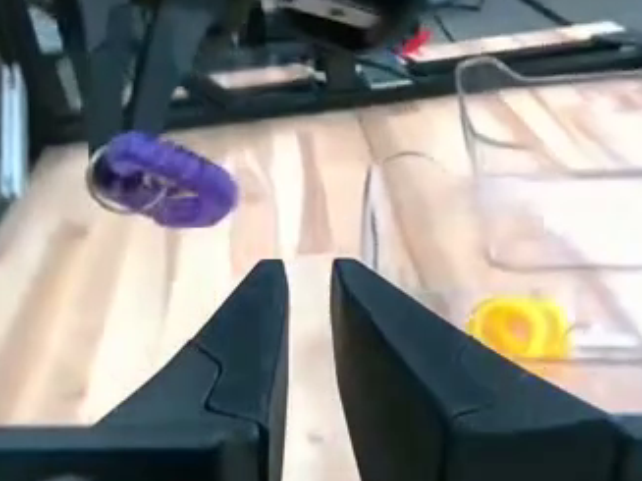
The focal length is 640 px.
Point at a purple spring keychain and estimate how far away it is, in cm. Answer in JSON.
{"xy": [154, 179], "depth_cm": 16.9}
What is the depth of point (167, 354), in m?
0.437
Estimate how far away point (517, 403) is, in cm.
6.2
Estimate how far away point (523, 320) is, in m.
0.393
